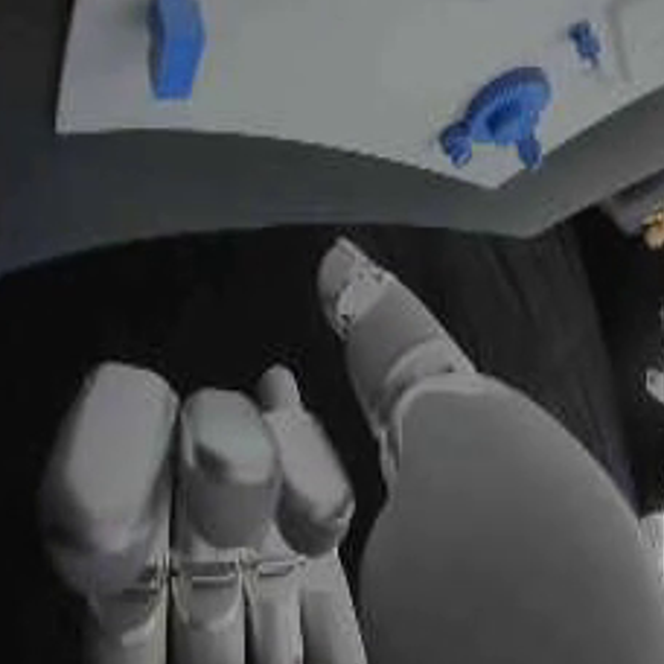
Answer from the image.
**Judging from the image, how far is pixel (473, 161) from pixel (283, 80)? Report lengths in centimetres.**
Close to 20.8 centimetres.

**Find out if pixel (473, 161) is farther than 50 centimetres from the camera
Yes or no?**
No.

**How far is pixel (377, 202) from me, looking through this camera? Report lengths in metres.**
About 0.352 metres.

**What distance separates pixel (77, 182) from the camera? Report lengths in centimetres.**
16.5 centimetres or so.

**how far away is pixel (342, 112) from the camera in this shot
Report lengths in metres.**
0.209 metres from the camera.

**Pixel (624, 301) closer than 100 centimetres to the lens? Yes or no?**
No.

